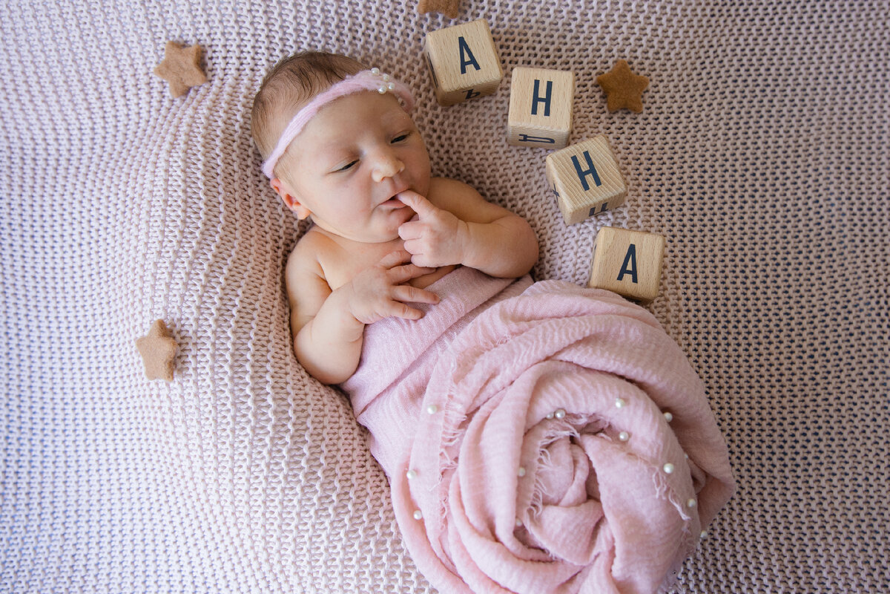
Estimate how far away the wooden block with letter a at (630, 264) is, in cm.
59.3
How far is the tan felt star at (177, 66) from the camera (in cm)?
64.3
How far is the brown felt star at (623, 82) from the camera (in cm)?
63.1
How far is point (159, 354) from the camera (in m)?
0.587
